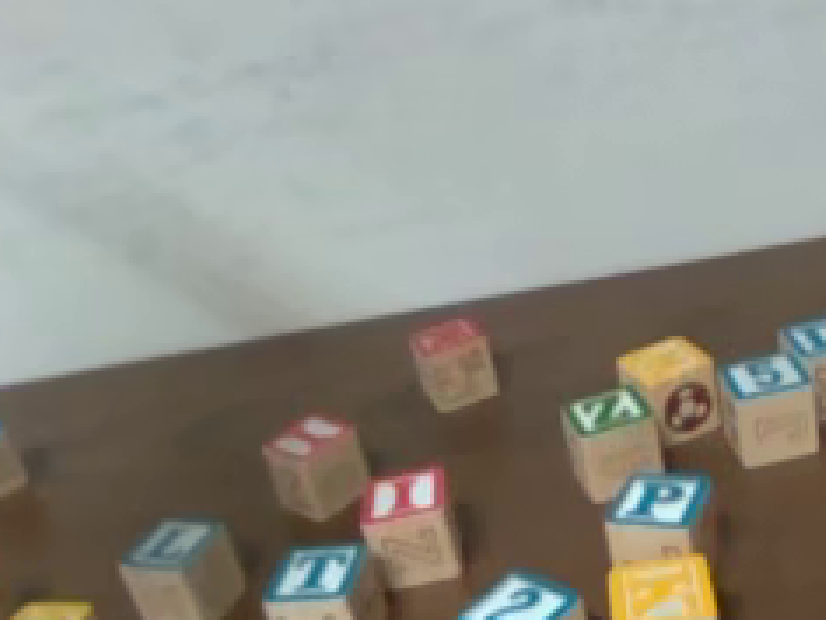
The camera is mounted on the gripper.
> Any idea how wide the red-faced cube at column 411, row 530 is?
The red-faced cube at column 411, row 530: about 3.1 cm.
